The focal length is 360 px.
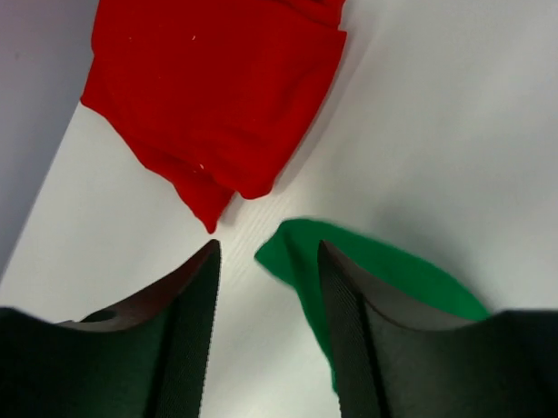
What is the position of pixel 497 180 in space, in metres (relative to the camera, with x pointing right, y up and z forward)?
(0.155, 0.020, 0.253)

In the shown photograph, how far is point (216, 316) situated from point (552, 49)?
0.338m

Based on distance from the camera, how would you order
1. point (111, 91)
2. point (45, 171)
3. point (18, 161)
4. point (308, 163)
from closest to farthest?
point (308, 163) → point (111, 91) → point (18, 161) → point (45, 171)

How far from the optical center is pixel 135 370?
58mm

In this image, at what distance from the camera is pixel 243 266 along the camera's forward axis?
32.9cm

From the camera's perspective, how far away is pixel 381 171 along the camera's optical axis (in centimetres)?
28.0

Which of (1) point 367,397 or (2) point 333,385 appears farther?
(2) point 333,385

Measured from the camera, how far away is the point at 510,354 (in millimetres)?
37

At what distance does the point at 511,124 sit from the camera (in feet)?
0.810

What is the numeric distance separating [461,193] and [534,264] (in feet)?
0.228

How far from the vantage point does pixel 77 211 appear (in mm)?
396

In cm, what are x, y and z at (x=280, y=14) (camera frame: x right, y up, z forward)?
(0.1, 13.2, 24.1)

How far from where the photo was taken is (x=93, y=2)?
0.356 m

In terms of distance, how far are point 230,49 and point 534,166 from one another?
231 millimetres

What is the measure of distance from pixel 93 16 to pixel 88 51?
3.7 centimetres

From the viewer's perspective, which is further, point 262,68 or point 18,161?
point 18,161

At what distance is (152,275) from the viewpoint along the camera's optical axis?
36.7 centimetres

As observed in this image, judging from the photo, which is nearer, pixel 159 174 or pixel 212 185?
pixel 212 185

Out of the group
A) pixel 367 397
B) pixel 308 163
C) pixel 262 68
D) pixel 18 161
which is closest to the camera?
pixel 367 397

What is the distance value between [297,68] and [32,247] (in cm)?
38.8

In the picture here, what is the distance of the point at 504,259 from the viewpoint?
0.255 m

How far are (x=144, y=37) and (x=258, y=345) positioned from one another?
29.0cm

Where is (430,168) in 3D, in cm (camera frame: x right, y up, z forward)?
(11.4, 3.0, 26.7)
